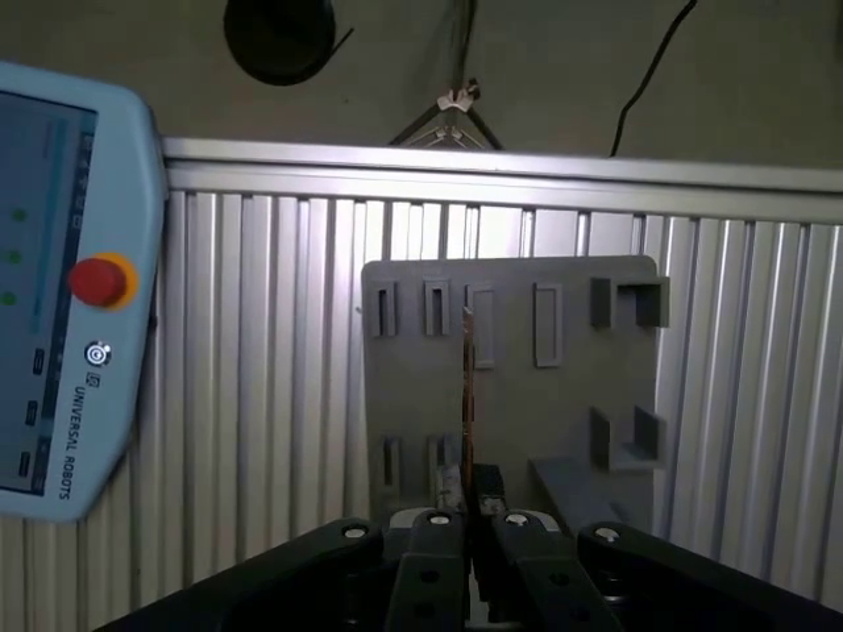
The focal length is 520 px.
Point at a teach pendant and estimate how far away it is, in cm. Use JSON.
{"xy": [54, 290], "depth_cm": 33.9}
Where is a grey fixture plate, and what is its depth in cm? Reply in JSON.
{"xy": [555, 396], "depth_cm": 37.0}
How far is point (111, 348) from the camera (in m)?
0.34
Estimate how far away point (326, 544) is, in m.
0.10
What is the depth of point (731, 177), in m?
0.36
